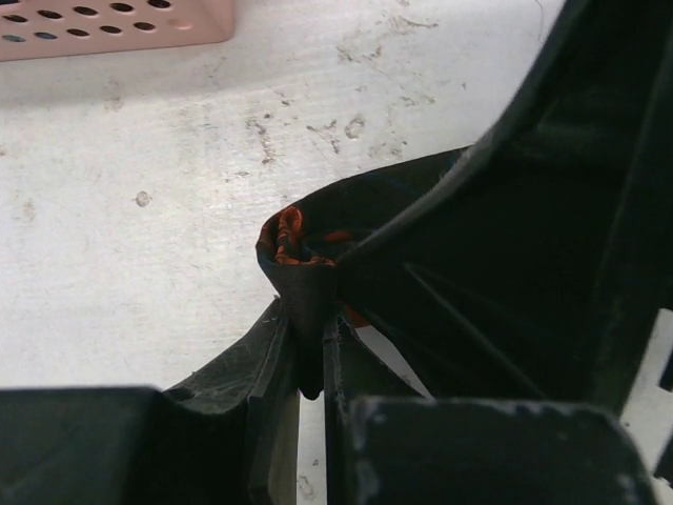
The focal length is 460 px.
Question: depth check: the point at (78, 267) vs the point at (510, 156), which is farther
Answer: point at (78, 267)

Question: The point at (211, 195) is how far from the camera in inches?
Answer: 7.8

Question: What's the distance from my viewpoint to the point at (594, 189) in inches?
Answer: 2.9

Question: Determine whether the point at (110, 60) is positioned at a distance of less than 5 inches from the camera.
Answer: no

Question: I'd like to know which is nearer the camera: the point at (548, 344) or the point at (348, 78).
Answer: point at (548, 344)

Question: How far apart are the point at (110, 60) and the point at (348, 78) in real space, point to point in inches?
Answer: 4.4

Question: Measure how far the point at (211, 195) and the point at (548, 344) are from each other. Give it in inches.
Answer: 6.0

